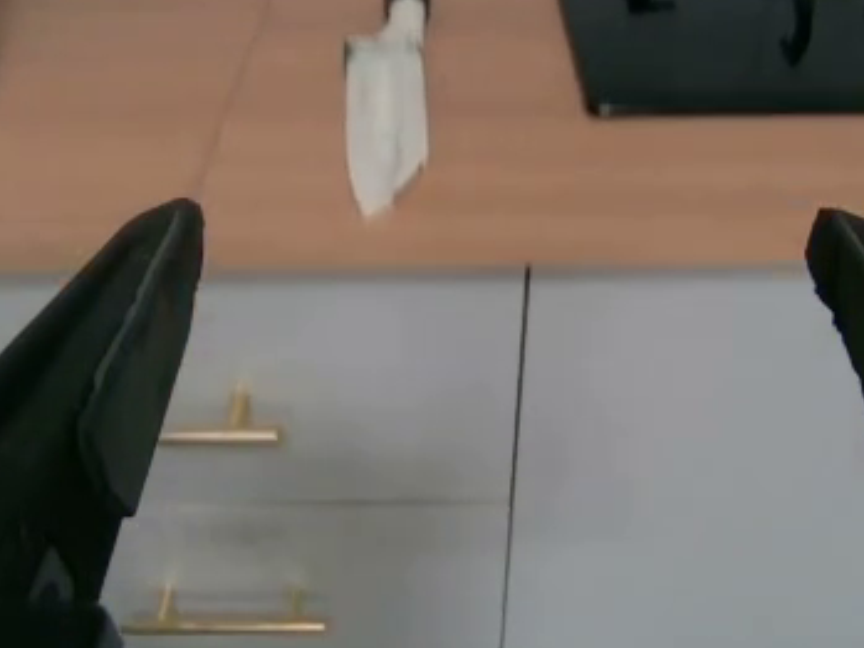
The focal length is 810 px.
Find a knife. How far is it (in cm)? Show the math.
Location: (384, 85)
Opposite edges: (344, 83), (423, 84)
Size in pixels = √((423 - 344)² + (84 - 83)²) = 79 px
Physical size ≈ 4.1 cm
Depth = focal length × physical size / size in pixels = 810 × 4.1 / 79 = 42.0 cm
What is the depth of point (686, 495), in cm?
51.2
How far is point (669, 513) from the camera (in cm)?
52.8
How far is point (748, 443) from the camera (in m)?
0.47
